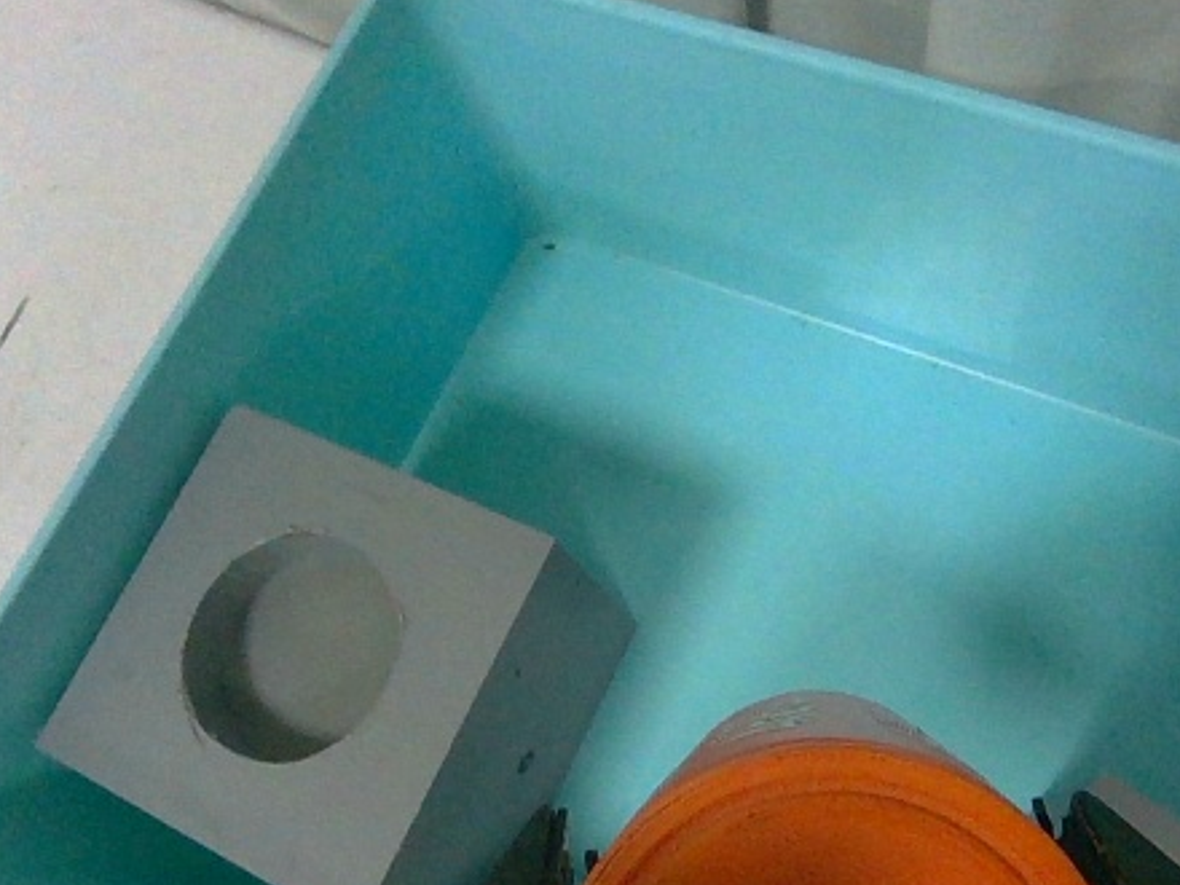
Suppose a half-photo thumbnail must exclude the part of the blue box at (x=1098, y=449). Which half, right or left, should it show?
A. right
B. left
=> B.
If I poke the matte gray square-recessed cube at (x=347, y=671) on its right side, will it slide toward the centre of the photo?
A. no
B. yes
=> A.
